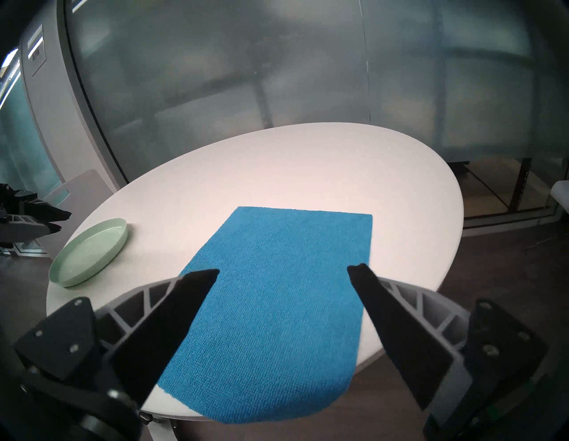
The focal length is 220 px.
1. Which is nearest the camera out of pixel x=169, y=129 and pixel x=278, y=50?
Pixel x=278, y=50.
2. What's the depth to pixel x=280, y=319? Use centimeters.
20.4 centimetres.
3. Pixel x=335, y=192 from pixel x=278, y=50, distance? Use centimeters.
71.8 centimetres.
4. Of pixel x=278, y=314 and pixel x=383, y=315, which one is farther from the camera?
Pixel x=278, y=314.
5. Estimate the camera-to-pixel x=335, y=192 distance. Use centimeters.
37.3 centimetres.
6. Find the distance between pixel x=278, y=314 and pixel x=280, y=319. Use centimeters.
0.6 centimetres.
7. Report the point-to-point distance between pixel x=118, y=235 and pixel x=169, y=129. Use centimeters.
80.6 centimetres.
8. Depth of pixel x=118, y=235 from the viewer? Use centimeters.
40.7 centimetres.
